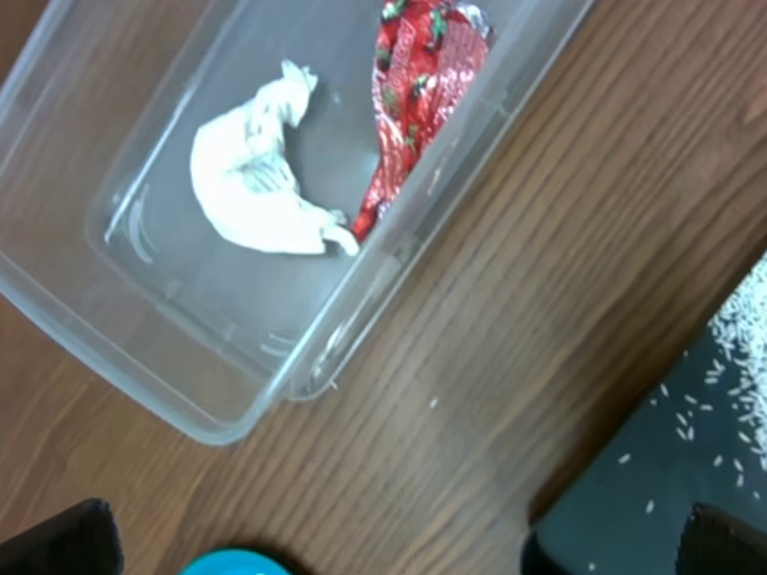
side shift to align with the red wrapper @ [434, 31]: 1.7 cm right
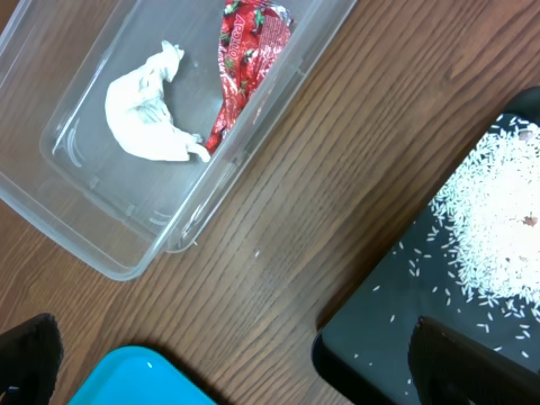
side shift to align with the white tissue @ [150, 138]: 7.2 cm left
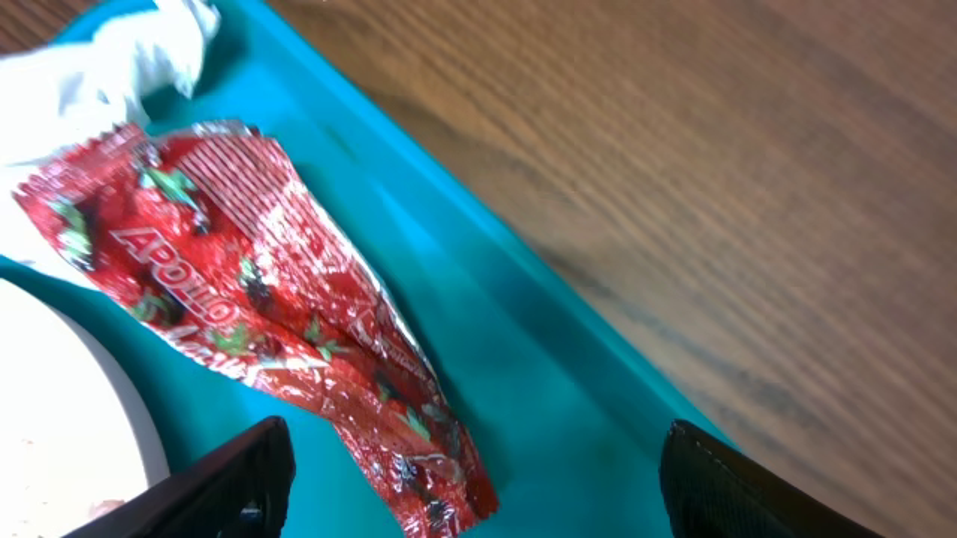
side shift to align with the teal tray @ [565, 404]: 2.6 cm right
